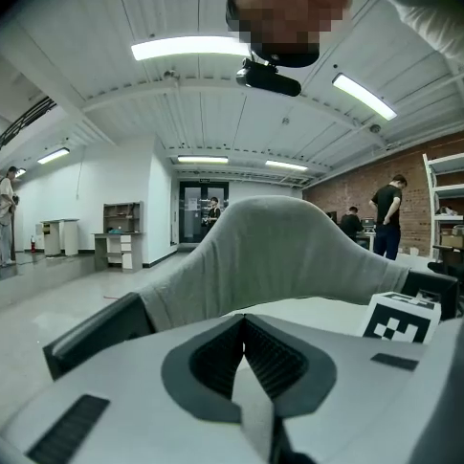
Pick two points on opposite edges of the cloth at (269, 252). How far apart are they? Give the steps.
Actual size ≈ 25.8 cm
Edge pixels: (262, 197), (276, 300)
Size in pixels = sqrt((276 - 262)^2 + (300 - 197)^2) = 104 px
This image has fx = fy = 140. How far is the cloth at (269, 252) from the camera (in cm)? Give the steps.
Depth = focal length * actual size / size in pixels = 140 * 25.8 / 104 = 34.7 cm
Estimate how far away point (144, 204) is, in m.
2.434
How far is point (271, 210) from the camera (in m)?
0.348
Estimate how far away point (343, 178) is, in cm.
338.9
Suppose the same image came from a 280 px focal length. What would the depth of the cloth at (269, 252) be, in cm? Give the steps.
Depth = focal length * actual size / size in pixels = 280 * 25.8 / 104 = 69.5 cm
